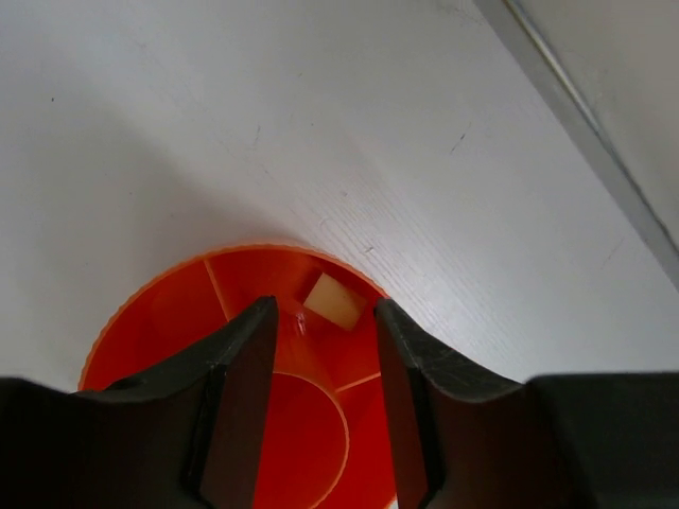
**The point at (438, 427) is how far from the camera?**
~6.1 centimeters

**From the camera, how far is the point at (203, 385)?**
~7.6 centimeters

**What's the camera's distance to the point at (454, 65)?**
~26.9 centimeters

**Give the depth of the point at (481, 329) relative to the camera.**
~29.5 centimeters

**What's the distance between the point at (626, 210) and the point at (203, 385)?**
~33.9 centimeters

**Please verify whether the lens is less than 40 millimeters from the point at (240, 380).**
No

